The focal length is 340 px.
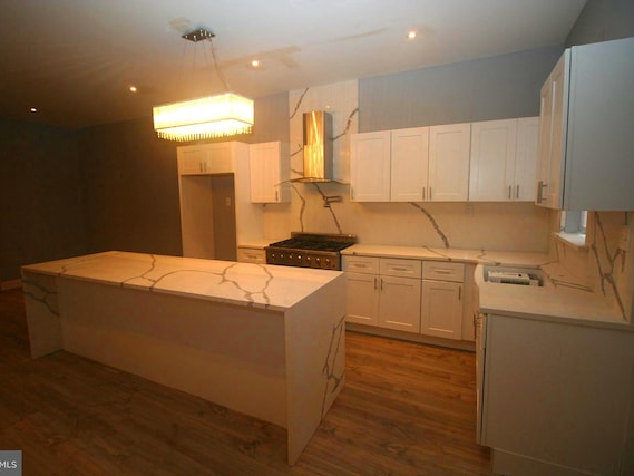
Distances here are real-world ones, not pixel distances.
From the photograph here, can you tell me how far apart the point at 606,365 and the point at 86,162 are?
7349 mm

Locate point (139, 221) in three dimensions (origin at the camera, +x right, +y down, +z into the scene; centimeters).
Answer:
(-303, -28, 564)

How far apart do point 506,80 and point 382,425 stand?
3.13 meters

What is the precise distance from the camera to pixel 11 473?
68.0 inches

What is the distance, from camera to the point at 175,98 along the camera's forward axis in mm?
4213

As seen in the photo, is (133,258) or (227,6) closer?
(227,6)

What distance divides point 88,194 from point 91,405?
5.08m

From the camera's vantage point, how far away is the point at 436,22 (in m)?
2.55

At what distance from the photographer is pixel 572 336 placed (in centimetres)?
166

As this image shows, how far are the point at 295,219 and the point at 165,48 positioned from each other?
2.24 metres

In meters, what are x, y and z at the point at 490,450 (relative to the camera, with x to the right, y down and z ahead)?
(0.96, 1.19, 1.94)

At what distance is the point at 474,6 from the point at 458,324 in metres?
2.46

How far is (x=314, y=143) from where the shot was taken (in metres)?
3.71

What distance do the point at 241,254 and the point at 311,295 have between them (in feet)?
7.65

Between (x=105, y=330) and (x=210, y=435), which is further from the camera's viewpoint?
(x=105, y=330)

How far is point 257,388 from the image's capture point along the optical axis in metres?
2.17

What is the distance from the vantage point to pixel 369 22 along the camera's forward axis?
251 cm

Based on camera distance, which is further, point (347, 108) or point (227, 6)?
point (347, 108)

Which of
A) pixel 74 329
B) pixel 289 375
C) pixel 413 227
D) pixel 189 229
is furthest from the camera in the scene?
pixel 189 229

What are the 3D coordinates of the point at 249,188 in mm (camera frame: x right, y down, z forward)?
(-861, -615, 4224)

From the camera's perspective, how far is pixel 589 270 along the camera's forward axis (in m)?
2.17

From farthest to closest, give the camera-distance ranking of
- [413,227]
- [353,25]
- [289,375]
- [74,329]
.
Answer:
[413,227] → [74,329] → [353,25] → [289,375]

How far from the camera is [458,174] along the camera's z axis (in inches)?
125
